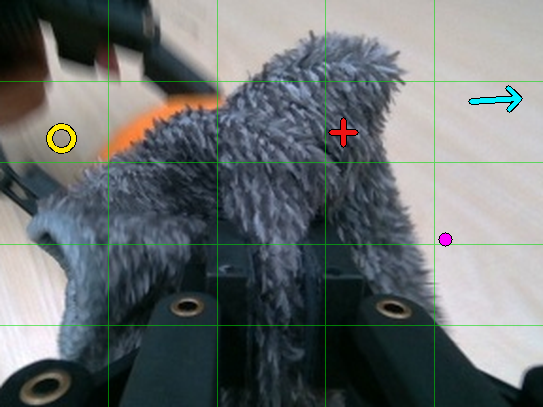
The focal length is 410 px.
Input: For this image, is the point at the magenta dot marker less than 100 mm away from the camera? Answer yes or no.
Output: No
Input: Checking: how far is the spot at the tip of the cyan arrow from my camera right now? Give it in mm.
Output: Approx. 323 mm
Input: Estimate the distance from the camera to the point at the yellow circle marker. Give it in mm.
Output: Approx. 284 mm
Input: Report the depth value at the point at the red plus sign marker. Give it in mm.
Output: Approx. 90 mm
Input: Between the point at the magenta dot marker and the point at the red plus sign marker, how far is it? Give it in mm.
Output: Approx. 171 mm
